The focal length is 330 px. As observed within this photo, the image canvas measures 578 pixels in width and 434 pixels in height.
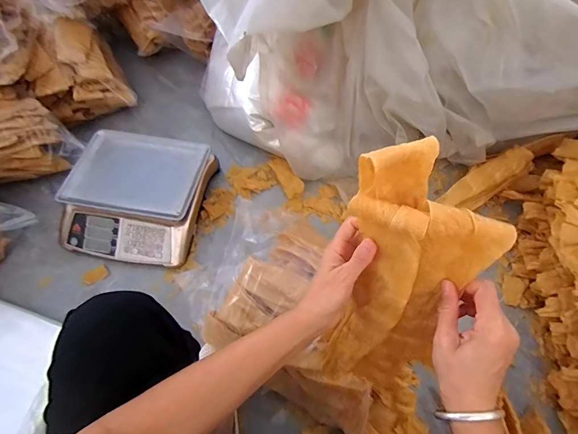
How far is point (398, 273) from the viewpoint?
324 millimetres

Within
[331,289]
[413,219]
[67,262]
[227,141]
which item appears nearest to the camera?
[413,219]

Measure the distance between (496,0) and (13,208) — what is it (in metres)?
1.182

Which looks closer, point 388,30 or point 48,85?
point 388,30

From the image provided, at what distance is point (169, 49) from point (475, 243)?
1225 millimetres

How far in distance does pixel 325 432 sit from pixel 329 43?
94.6 centimetres

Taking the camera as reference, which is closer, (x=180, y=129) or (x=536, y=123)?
(x=536, y=123)

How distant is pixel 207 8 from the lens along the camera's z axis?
2.483 feet

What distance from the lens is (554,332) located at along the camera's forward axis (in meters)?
0.640

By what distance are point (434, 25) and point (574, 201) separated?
508mm

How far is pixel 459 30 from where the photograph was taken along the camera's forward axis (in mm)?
726

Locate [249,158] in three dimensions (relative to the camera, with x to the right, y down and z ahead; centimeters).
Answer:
(-12.4, -18.7, 107.2)

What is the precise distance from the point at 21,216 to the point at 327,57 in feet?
2.815

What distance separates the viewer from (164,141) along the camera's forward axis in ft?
3.181

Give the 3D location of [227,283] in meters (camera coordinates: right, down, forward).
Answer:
(-0.125, 0.140, 0.709)

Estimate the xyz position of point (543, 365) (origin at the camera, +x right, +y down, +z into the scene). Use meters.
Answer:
(0.567, 0.332, 0.678)

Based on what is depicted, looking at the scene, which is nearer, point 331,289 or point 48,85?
point 331,289

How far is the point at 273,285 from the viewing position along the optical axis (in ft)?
2.243

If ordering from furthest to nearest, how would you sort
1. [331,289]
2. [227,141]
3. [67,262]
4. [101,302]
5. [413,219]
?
[227,141], [67,262], [101,302], [331,289], [413,219]

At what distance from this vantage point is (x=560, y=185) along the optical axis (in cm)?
65.7

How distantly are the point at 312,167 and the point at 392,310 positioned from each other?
640 millimetres

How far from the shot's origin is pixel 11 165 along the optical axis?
36.36 inches

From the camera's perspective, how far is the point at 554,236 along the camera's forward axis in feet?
2.025
